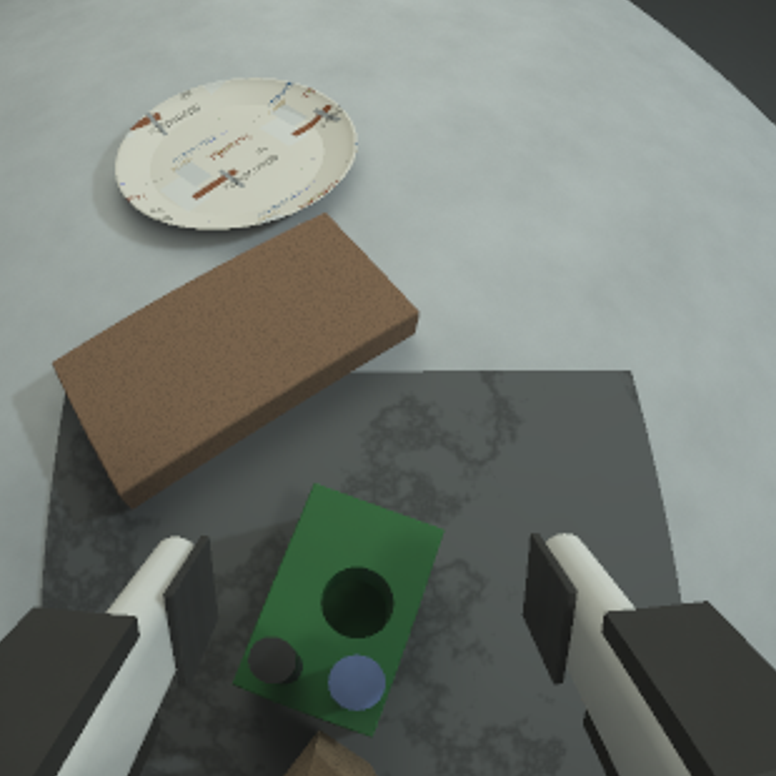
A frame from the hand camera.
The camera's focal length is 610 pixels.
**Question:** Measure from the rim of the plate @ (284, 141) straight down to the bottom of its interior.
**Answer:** 1 cm

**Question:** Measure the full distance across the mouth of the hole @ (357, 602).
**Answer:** 3 cm

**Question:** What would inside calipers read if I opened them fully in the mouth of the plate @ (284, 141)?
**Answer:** 16 cm

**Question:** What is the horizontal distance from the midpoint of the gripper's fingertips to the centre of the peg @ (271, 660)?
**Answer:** 3 cm

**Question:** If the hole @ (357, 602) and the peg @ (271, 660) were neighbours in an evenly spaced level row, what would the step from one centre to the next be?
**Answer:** 4 cm

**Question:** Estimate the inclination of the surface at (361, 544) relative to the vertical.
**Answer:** 90 deg

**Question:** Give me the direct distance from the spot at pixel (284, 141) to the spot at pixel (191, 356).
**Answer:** 19 cm

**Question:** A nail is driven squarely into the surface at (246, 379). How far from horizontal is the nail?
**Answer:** 90 deg

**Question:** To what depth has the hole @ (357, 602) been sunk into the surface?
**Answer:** 3 cm

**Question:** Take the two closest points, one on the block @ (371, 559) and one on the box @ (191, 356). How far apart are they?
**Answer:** 5 cm

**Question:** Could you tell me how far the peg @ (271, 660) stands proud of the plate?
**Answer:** 5 cm

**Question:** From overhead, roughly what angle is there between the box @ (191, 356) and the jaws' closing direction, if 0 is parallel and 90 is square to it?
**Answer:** 36 deg

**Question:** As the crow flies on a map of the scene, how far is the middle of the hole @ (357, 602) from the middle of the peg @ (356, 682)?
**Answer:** 3 cm

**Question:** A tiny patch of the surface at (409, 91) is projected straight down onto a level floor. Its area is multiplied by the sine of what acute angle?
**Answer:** 90 deg

